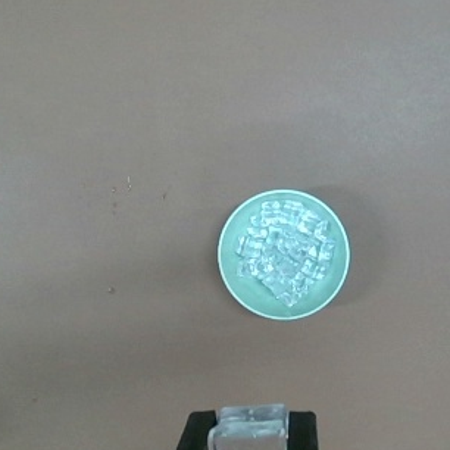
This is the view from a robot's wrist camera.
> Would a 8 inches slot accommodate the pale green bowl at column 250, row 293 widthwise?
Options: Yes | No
Yes
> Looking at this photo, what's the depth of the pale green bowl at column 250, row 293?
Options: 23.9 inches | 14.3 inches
23.9 inches
